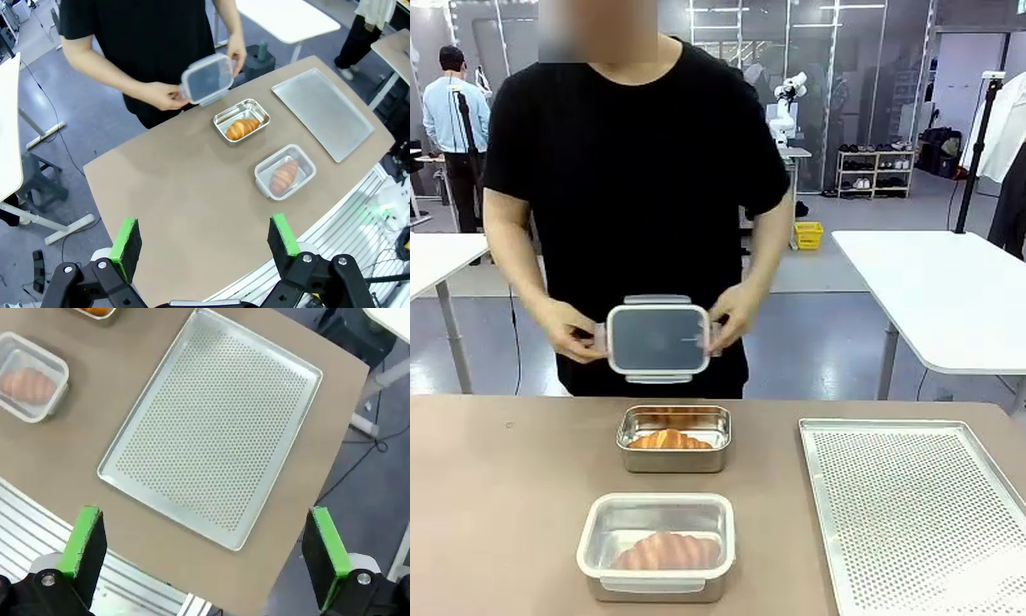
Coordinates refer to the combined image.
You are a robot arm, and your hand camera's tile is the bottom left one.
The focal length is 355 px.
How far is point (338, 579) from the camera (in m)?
0.091
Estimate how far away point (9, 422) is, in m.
0.656
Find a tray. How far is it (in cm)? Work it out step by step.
Position in the image: (212, 423)
Edge pixels: (165, 516), (264, 338)
Apparent size = sqrt((264 - 165)**2 + (516 - 338)**2) = 204 px
Physical size ~ 41.2 cm
Depth = focal length * physical size / apparent size = 355 * 41.2 / 204 = 71.7 cm
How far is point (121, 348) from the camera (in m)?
0.709
